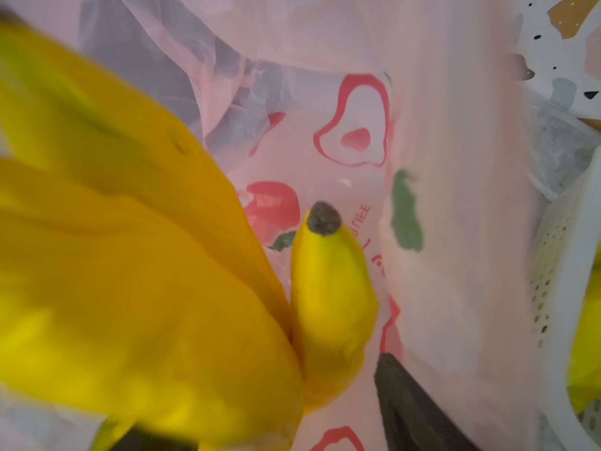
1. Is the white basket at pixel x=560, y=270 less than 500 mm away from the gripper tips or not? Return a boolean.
True
